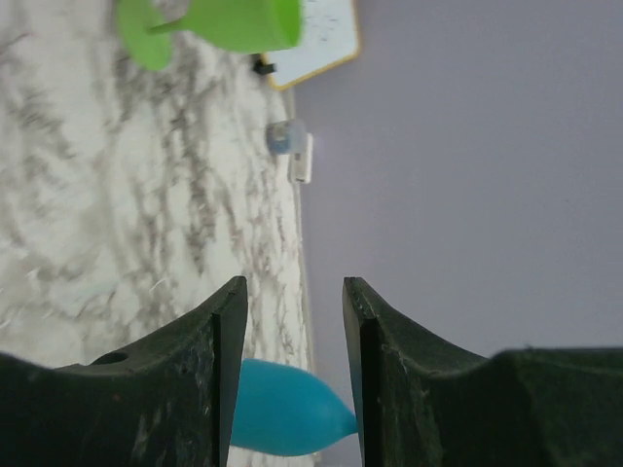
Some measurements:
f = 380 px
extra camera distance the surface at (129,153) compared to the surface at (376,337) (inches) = 12
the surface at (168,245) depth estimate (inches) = 17
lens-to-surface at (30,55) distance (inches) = 12
